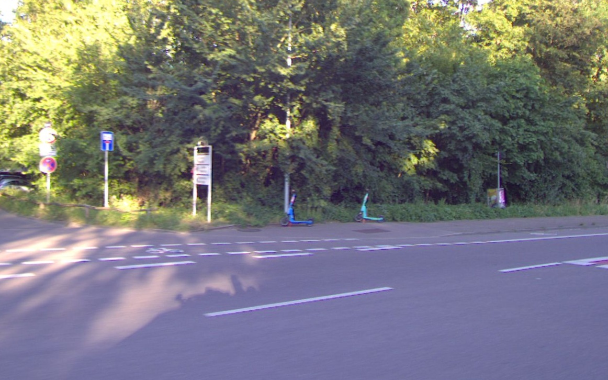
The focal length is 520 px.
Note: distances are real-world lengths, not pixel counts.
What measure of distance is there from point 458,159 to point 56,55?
61.1ft

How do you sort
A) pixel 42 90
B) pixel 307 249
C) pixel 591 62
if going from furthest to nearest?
pixel 591 62
pixel 42 90
pixel 307 249

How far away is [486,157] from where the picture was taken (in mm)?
26449

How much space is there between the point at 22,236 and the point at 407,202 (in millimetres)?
15228

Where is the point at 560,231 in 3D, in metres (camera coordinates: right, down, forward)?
(8.41, 1.31, 18.64)

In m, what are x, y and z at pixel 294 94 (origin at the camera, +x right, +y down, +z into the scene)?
(-0.36, -3.27, 18.37)

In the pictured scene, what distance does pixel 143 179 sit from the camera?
73.5 feet

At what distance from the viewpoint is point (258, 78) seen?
17.5 meters

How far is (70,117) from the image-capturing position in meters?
23.8

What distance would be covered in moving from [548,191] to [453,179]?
7.33 meters

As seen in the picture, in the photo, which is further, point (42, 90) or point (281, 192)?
point (42, 90)

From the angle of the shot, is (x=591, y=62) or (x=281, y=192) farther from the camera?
(x=591, y=62)

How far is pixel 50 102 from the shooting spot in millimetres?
19081

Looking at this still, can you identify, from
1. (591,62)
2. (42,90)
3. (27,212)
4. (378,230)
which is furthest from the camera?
(591,62)

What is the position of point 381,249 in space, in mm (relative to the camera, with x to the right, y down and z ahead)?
(1695, 1285, 11975)

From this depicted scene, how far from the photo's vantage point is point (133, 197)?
61.9 ft

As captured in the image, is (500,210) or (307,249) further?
(500,210)

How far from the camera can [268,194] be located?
62.7 feet

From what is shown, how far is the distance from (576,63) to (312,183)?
28.5 meters

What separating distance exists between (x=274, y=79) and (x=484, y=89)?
12078 millimetres

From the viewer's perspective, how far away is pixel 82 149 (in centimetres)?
2052

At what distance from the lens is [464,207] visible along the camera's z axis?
2472 cm

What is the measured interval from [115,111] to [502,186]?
22685mm
